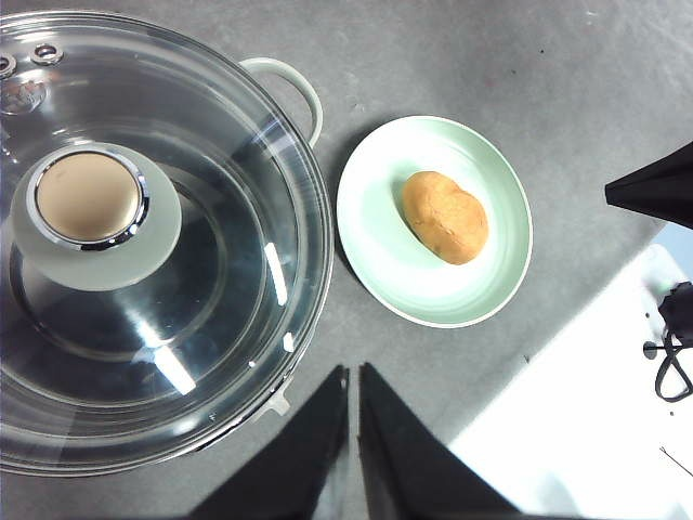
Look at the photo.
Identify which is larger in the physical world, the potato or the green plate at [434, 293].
the green plate
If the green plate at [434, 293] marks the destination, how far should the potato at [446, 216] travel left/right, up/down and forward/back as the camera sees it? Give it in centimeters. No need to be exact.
1 cm left, 7 cm down, 3 cm forward
